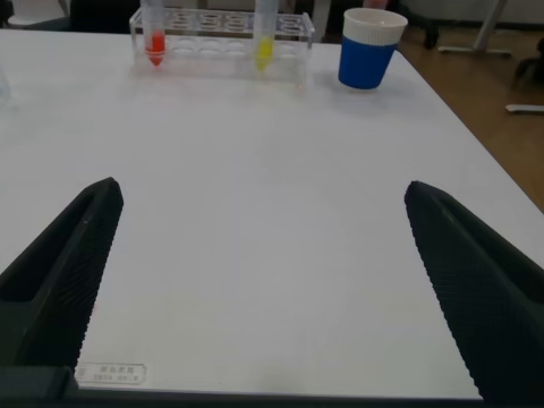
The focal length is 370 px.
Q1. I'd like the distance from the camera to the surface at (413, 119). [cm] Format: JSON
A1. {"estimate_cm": 47.3}

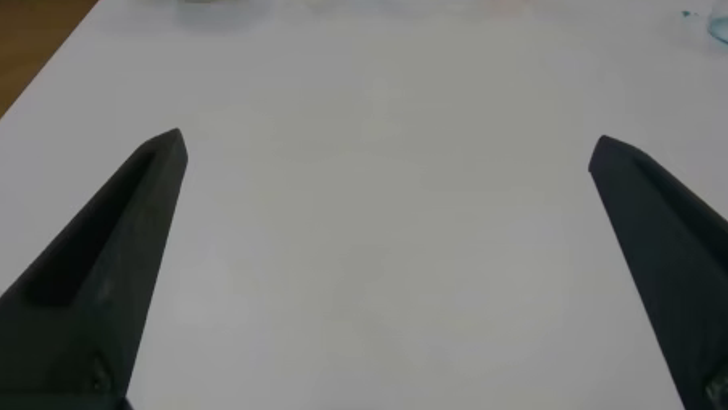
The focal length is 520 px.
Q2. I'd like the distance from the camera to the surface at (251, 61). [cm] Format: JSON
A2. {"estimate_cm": 41.3}

